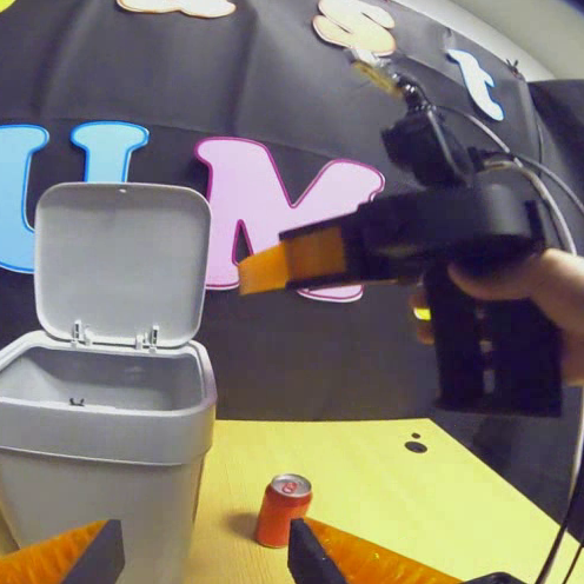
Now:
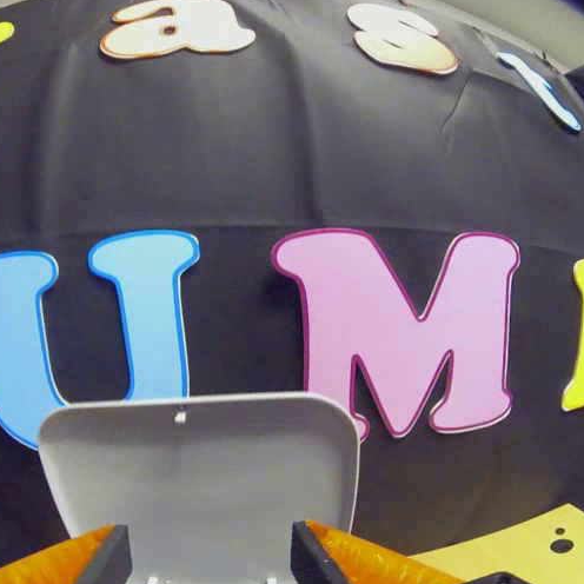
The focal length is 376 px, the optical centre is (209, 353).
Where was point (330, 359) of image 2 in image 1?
[222, 219]
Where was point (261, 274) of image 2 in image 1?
[186, 159]
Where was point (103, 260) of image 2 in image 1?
[81, 136]
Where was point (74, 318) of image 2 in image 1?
[51, 171]
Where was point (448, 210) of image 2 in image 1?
[333, 143]
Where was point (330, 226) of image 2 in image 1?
[239, 137]
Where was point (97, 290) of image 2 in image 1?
[72, 154]
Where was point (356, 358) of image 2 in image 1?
[240, 222]
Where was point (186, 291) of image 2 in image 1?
[133, 162]
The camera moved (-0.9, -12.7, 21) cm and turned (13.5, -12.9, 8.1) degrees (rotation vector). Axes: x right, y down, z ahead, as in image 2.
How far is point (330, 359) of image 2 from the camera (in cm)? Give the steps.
Match in image 1: (222, 219)
Lens distortion: too large to triangulate
Estimated depth ~ 42.6 cm
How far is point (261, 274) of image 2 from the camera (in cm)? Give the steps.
Match in image 1: (186, 159)
Lens distortion: too large to triangulate
Estimated depth ~ 41.5 cm
